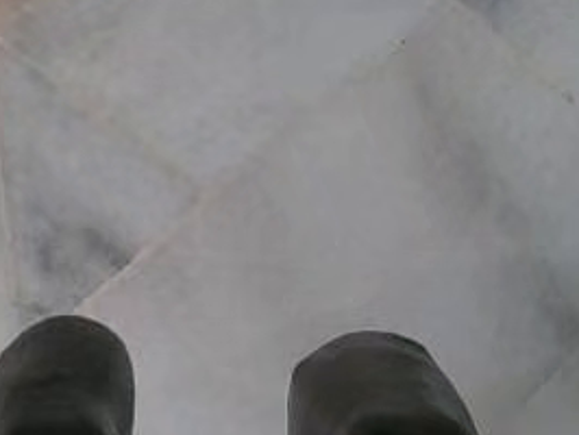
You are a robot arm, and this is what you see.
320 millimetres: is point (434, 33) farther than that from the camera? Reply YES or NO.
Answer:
YES
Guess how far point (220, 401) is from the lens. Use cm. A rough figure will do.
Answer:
around 64 centimetres
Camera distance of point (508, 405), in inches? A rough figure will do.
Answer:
around 25 inches
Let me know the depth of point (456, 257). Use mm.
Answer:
around 647 millimetres
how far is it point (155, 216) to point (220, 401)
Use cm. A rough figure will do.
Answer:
around 15 centimetres
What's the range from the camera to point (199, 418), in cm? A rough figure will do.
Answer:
around 64 centimetres
